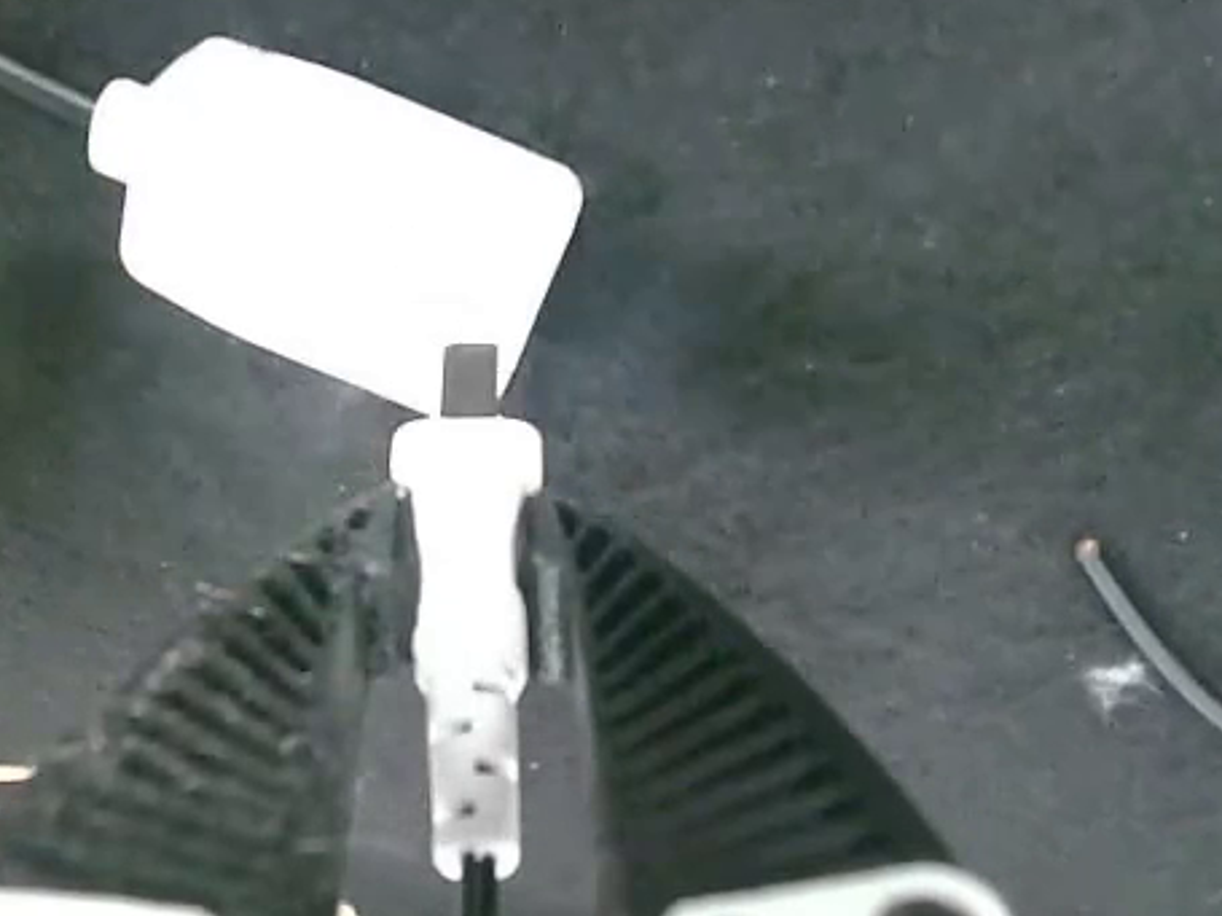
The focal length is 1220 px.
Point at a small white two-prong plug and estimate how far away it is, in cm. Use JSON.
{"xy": [468, 549], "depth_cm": 11.9}
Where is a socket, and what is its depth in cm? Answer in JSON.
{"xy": [345, 226], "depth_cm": 14.0}
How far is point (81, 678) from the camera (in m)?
0.218
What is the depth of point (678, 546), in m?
0.182
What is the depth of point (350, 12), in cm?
14.1
